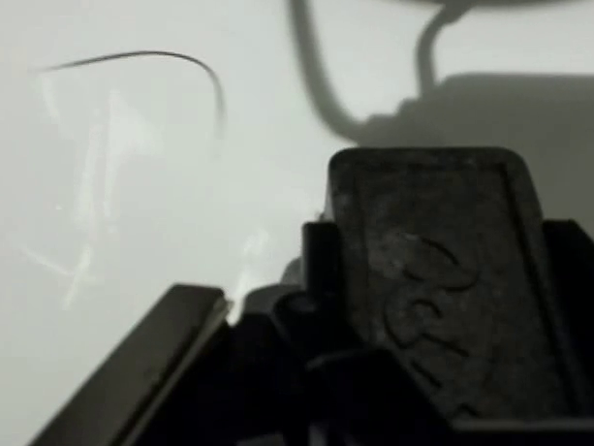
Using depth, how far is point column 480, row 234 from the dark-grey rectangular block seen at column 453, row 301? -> It's about 19 mm.
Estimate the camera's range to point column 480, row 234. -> 155 mm from the camera.
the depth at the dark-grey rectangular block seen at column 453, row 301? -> It's roughly 144 mm from the lens.
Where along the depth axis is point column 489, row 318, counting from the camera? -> Close to 142 mm.
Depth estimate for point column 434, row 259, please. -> About 150 mm.
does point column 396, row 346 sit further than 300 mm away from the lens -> No
